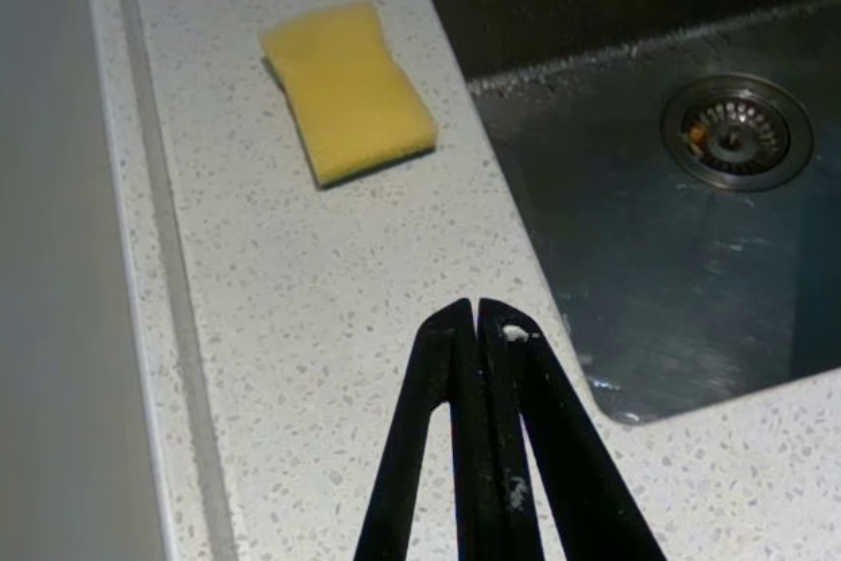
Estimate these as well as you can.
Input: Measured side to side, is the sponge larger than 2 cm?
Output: Yep
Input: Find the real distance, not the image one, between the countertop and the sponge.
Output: Roughly 8.8 cm
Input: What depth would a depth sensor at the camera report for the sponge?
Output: Roughly 41.9 cm
